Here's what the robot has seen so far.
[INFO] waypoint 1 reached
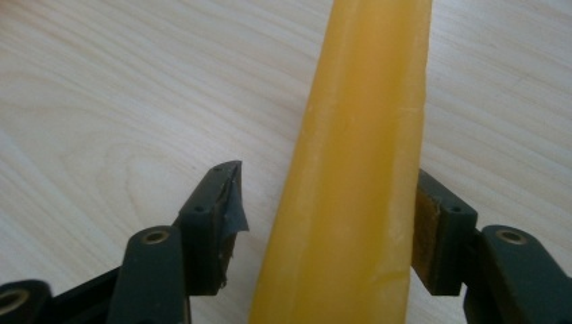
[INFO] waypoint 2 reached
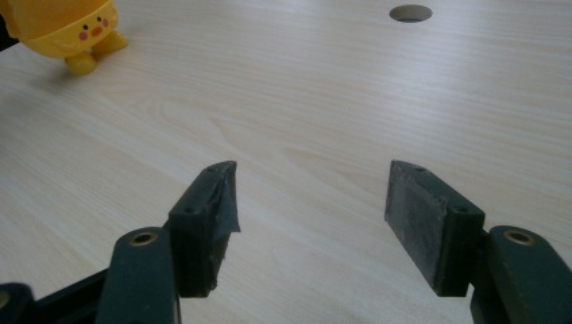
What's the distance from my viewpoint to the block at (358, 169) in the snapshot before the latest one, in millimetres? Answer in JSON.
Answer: {"result_mm": 86}
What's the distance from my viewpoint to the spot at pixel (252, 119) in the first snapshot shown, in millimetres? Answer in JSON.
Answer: {"result_mm": 153}
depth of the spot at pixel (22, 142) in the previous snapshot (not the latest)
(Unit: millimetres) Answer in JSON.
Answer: {"result_mm": 147}
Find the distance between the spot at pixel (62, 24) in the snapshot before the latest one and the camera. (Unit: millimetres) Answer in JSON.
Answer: {"result_mm": 177}
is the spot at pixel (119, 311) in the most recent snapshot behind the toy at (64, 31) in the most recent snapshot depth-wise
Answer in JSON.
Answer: {"result": false}
